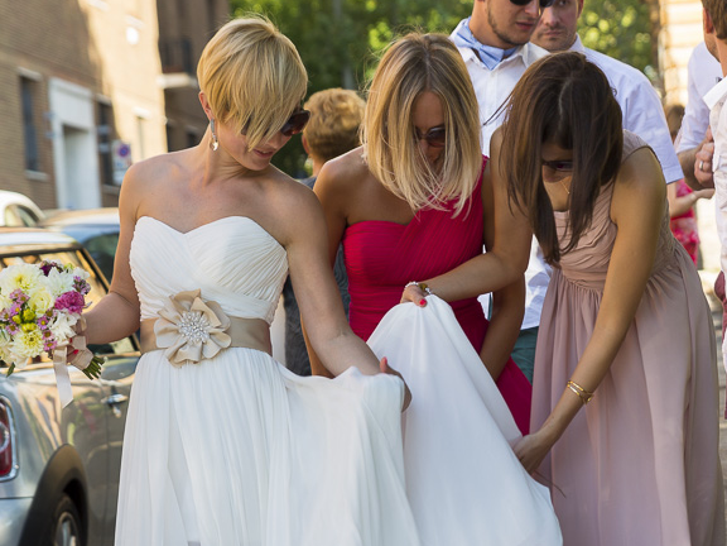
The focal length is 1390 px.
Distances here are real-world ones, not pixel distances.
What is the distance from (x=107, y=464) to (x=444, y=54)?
3265mm

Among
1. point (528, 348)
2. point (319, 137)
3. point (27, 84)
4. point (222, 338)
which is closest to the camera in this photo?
point (222, 338)

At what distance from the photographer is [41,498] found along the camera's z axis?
561 centimetres

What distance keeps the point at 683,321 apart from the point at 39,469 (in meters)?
2.82

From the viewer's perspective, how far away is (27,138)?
2973 centimetres

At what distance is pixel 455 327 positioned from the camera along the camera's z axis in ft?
13.0

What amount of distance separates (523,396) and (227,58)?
1467 millimetres

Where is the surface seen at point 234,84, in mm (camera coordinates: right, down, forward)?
(-352, -514, 3791)

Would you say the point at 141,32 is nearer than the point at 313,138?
No

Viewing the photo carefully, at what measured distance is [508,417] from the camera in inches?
157

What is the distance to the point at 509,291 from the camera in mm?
4290

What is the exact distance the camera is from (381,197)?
4.25 metres

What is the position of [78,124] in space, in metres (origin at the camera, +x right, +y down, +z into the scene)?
(-6.54, -3.42, 32.27)

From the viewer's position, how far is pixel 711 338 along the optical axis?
4196 mm

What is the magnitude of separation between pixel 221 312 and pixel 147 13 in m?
34.7

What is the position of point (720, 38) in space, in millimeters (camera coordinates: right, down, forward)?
(1076, -707, 4129)

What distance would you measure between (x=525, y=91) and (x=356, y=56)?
140ft

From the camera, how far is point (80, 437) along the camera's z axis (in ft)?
20.3

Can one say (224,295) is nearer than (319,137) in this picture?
Yes

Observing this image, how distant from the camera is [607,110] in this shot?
12.4ft

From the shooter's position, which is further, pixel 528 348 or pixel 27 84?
pixel 27 84

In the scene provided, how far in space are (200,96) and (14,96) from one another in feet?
83.4

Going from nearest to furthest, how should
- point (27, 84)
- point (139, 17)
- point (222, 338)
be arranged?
1. point (222, 338)
2. point (27, 84)
3. point (139, 17)
